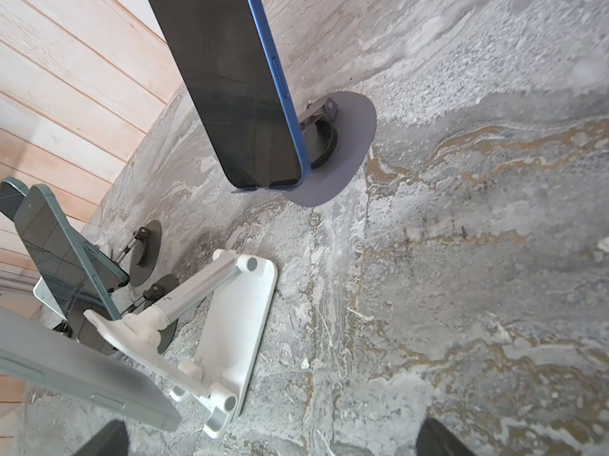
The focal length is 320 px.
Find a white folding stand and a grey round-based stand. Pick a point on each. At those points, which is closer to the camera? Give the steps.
White folding stand: pixel (215, 370), depth ~ 23.9 cm
Grey round-based stand: pixel (146, 252), depth ~ 40.3 cm
Compare the depths: 23.9 < 40.3
Closer to the camera: white folding stand
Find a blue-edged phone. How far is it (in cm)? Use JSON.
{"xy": [209, 10], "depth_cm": 15.1}
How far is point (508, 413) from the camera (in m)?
0.121
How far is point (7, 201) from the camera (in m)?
0.328
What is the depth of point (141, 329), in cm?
18.6
